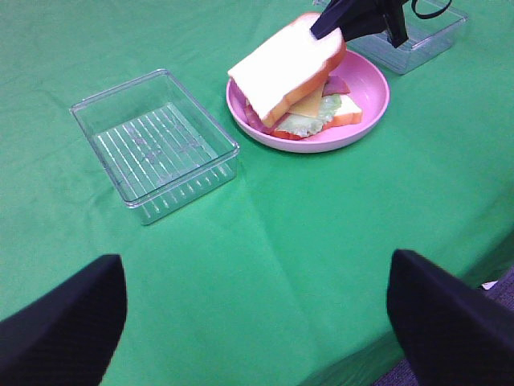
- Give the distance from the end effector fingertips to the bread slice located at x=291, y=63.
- 37.9 centimetres
